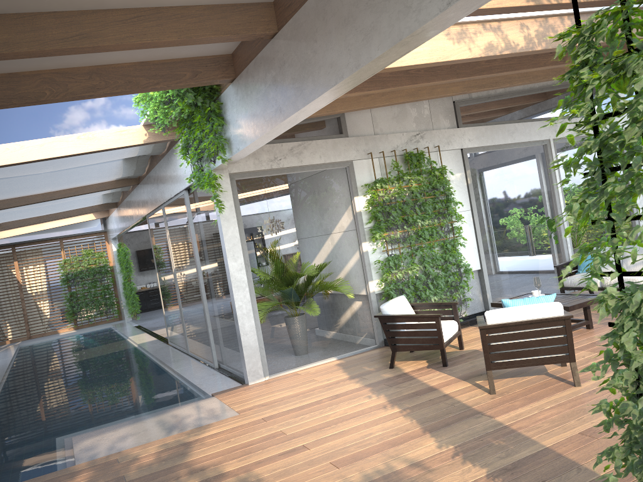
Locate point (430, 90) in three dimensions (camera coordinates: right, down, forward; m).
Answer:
(1.54, -2.13, 7.85)

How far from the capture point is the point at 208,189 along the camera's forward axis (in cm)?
637

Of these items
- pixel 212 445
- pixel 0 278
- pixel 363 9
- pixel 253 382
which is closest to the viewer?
pixel 363 9

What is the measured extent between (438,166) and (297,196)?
2.41m

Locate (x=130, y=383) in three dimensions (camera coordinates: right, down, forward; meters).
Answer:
(-2.99, 2.22, 8.71)

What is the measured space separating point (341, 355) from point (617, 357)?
17.8 ft

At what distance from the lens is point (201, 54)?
18.0 feet

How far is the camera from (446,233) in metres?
8.41

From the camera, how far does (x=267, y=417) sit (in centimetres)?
551

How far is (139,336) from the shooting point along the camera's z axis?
13.8m

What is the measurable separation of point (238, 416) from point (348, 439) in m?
1.56

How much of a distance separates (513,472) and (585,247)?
1835mm

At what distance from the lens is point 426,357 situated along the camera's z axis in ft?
22.3

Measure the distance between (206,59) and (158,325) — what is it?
11.3 meters

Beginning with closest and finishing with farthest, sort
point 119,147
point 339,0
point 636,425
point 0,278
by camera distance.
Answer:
1. point 636,425
2. point 339,0
3. point 119,147
4. point 0,278

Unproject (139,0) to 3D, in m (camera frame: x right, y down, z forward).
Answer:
(-1.32, -1.74, 4.04)

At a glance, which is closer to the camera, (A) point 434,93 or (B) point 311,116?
(B) point 311,116

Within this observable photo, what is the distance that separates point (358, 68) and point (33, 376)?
32.9ft

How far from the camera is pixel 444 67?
22.5 ft

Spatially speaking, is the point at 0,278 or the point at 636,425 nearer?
the point at 636,425

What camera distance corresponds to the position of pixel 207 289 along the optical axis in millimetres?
8403

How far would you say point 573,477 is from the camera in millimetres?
3340

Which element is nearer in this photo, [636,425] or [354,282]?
[636,425]
